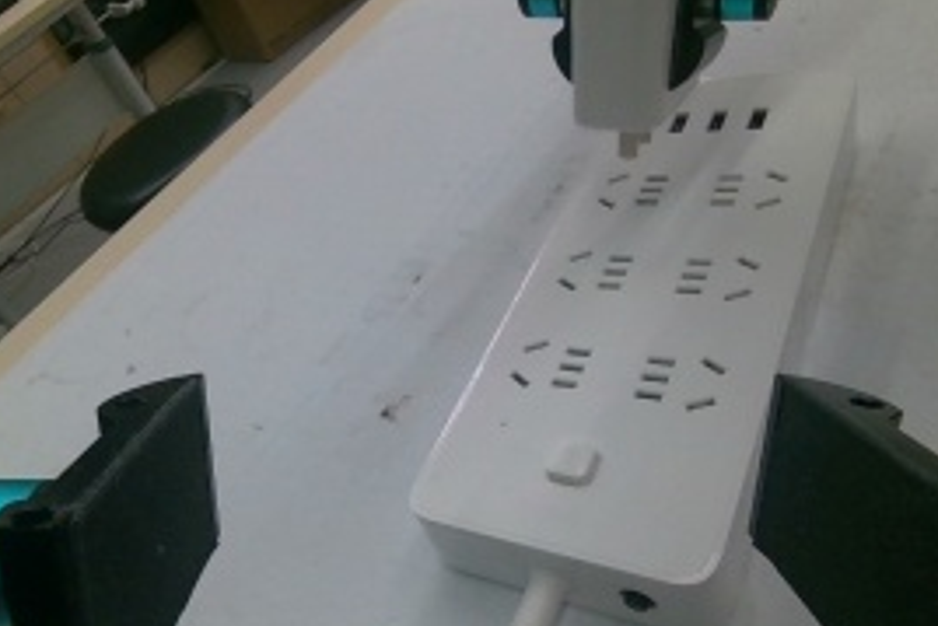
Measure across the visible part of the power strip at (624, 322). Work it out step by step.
Real size ≈ 8.6 cm
Edge pixels: (518, 295), (782, 362)
Size in the image = √((782 − 518)² + (362 − 295)²) = 272 px
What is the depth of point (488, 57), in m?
0.45
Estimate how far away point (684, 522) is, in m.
0.18
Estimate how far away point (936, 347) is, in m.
0.22
